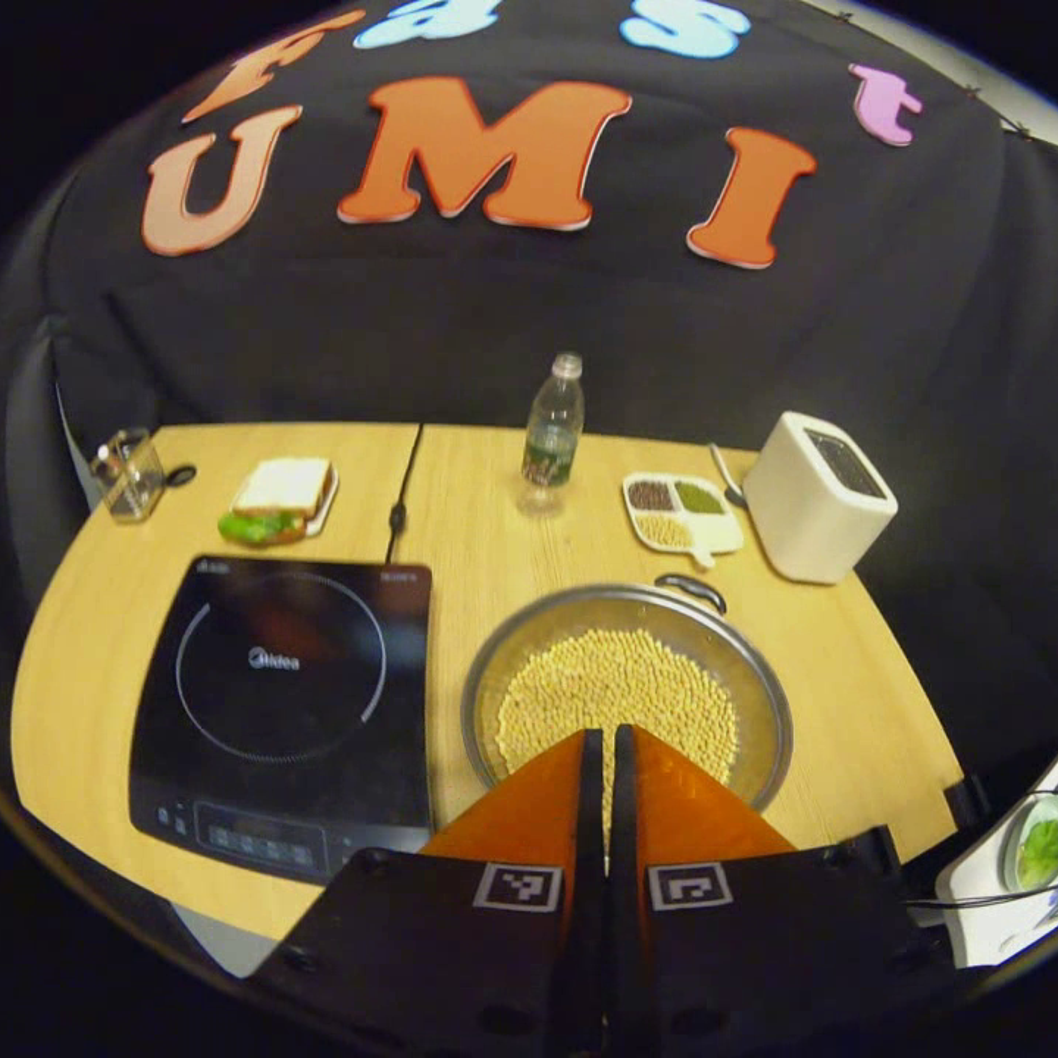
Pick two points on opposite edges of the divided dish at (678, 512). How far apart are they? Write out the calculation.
Actual span: about 17.2 cm
Edge pixels: (624, 498), (742, 533)
Span in pixels = sqrt((742 - 624)^2 + (533 - 498)^2) = 123 px
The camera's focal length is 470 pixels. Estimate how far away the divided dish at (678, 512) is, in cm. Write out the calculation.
Depth = focal length * actual span / span in pixels = 470 * 17.2 / 123 = 65.7 cm
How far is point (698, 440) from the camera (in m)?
0.822
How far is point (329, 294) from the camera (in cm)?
50.4
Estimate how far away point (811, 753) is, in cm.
38.8
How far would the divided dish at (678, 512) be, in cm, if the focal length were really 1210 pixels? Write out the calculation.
Depth = focal length * actual span / span in pixels = 1210 * 17.2 / 123 = 169.2 cm
